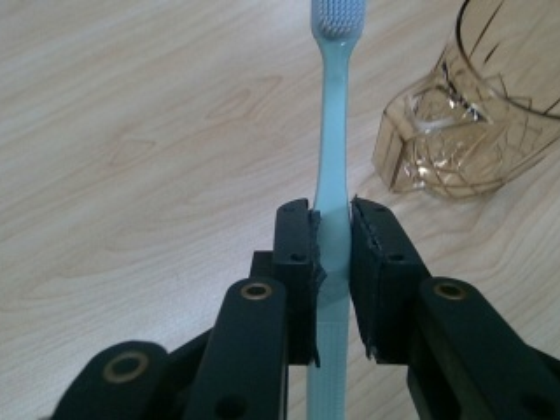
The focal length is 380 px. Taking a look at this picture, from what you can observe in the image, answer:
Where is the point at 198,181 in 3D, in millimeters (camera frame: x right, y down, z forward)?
(-52, -18, 244)

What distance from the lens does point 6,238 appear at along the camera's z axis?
23.1cm

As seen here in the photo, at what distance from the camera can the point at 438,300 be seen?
68mm

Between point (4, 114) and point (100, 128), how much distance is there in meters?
0.069

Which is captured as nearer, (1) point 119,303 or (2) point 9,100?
(1) point 119,303

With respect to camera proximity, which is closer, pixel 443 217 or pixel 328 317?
pixel 328 317

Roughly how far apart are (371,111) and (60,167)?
21.1cm

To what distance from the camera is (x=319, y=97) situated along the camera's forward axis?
26.6 cm

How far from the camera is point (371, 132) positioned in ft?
0.840

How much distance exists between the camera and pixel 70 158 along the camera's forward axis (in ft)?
0.822

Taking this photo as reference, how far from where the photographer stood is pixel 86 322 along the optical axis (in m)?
0.214

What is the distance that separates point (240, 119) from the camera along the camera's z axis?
26.0 cm

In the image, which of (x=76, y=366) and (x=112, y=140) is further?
(x=112, y=140)

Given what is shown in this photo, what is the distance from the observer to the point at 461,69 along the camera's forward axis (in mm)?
157

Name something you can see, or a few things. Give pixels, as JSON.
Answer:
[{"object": "toothbrush", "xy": [333, 112]}, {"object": "mug", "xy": [508, 97]}]

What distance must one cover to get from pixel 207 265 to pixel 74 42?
20.1 centimetres

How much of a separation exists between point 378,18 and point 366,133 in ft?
0.350

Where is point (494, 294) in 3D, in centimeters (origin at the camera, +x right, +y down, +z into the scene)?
(12.5, 5.0, 21.6)
